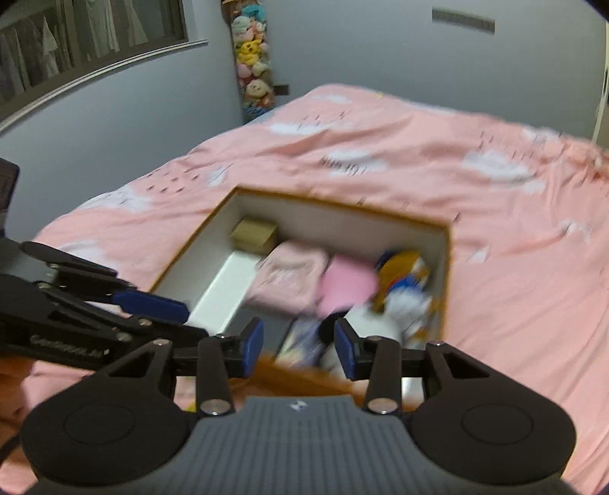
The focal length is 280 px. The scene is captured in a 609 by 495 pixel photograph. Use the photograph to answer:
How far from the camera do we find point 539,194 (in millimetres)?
493

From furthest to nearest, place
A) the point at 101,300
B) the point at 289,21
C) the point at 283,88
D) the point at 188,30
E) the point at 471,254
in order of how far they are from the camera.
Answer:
the point at 283,88
the point at 289,21
the point at 188,30
the point at 471,254
the point at 101,300

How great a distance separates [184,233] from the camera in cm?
40.1

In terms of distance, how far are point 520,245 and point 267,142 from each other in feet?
1.967

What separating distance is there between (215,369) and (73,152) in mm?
1542

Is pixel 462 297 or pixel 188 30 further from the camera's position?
pixel 188 30

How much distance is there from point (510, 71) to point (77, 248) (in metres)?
2.236

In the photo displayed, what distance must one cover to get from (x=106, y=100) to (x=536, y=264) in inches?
69.27

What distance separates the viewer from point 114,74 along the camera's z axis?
103.3 cm

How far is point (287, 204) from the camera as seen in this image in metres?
0.387

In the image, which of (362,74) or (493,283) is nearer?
(493,283)

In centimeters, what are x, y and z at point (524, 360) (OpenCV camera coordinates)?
(22.6, 10.5, 20.5)

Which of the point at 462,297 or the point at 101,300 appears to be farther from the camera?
the point at 462,297

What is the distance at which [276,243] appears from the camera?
1.396 ft

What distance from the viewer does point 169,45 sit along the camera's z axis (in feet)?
4.317

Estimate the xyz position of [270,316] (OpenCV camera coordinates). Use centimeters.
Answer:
(-3.8, 7.6, 34.6)

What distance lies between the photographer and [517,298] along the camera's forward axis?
27.0cm

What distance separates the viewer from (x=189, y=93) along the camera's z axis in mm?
1561

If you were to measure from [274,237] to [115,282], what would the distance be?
0.264 m

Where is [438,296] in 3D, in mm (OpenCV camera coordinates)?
(146, 43, 275)

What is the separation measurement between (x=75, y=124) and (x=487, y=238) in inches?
65.11

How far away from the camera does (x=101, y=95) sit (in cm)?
102.4

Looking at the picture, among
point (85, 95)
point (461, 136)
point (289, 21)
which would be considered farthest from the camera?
point (289, 21)
